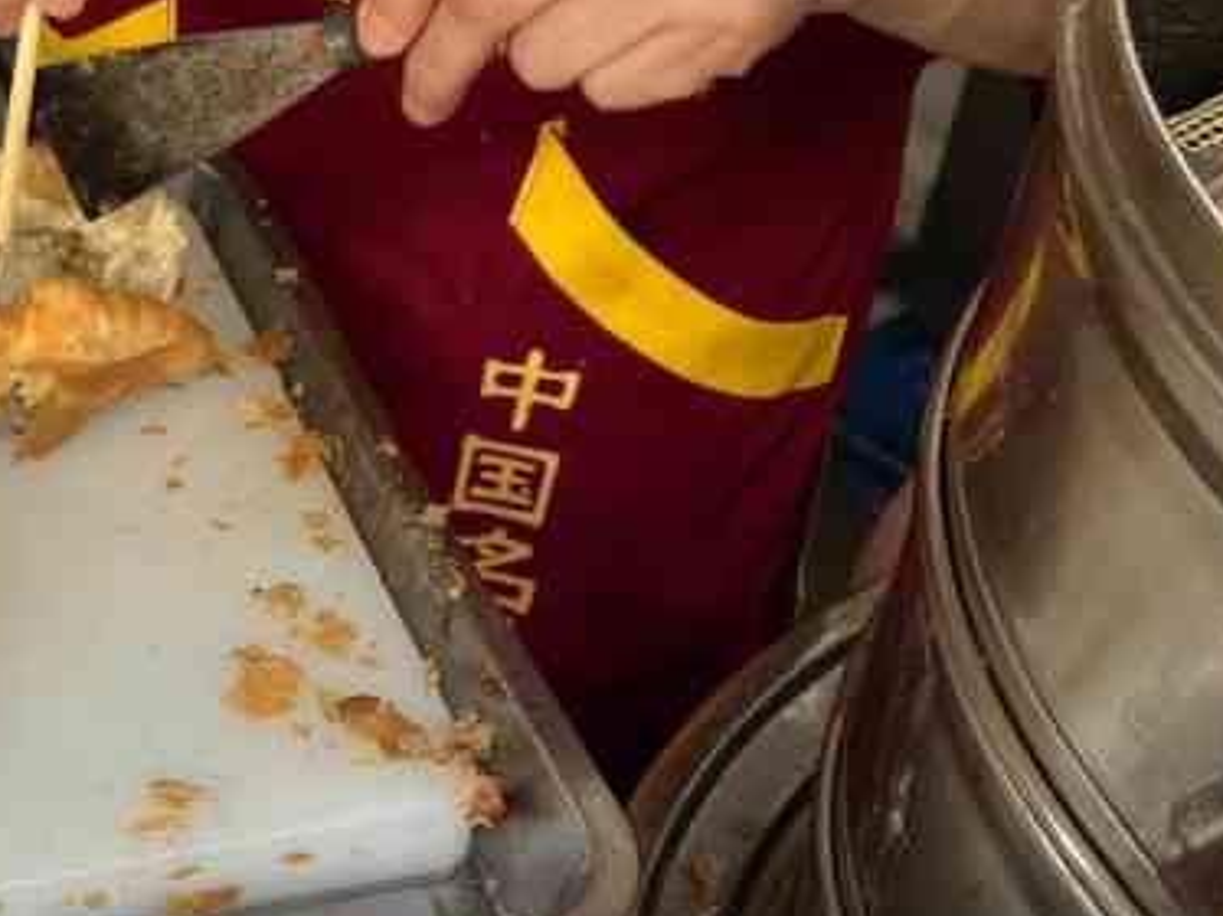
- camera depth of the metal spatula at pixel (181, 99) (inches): 33.1
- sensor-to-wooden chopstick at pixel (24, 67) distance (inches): 32.3
